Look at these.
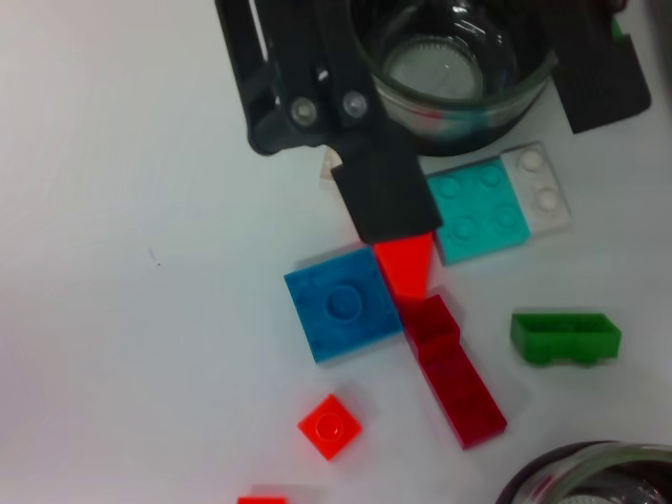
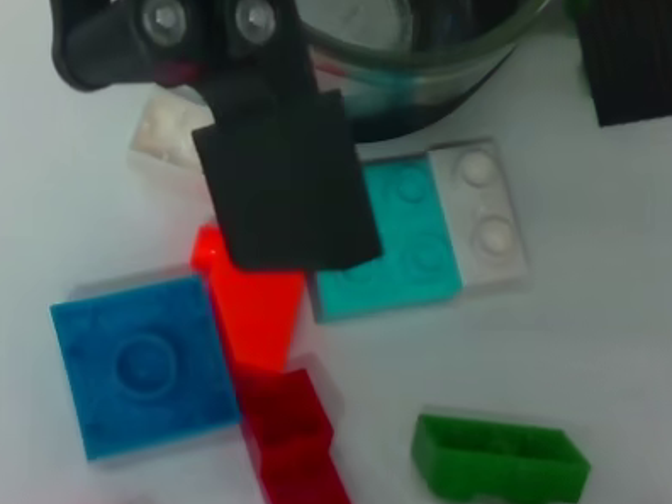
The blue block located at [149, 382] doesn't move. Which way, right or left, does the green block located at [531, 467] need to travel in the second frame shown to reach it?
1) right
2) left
2
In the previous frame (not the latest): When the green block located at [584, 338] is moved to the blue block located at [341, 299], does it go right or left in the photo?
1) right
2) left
2
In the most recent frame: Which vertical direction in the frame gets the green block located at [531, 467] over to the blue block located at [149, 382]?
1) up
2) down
1
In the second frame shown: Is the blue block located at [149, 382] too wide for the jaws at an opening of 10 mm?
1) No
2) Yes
2
